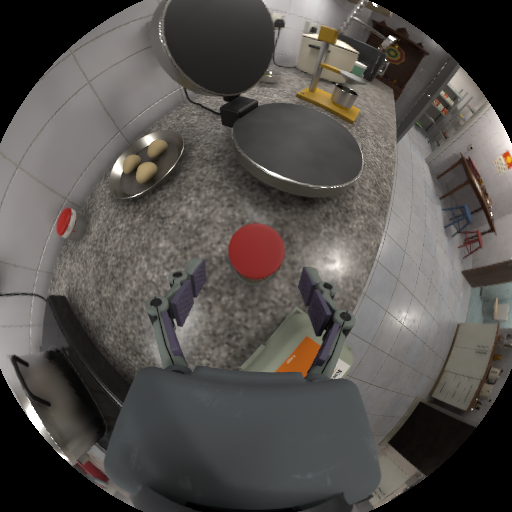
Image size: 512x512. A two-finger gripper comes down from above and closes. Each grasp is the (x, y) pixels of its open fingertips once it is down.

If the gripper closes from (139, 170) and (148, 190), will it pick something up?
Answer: Yes

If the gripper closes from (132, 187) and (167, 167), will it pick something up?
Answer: Yes

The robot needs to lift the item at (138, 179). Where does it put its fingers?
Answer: [[136, 187], [162, 164]]

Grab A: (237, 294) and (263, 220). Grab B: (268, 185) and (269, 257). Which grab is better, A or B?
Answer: A

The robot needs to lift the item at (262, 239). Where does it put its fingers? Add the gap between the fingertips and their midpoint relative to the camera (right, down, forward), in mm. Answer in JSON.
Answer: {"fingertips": [[222, 250], [289, 263]], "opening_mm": 69, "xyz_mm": [0, 1, 168]}

